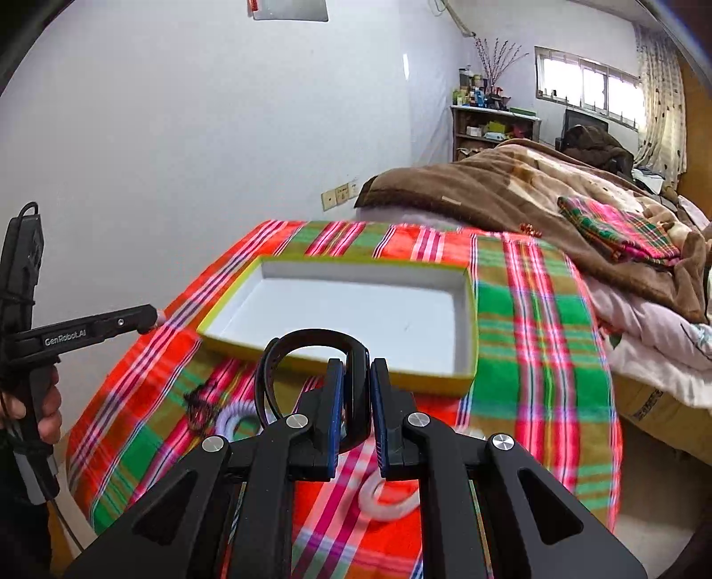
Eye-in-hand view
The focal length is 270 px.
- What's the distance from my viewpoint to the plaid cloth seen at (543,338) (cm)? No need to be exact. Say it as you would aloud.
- Twenty-four centimetres
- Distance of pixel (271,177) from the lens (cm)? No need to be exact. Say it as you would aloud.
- Ninety-eight centimetres
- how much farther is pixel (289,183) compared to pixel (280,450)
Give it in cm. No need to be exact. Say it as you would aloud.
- Ninety-nine centimetres
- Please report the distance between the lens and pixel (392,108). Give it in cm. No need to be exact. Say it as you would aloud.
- One hundred thirty centimetres
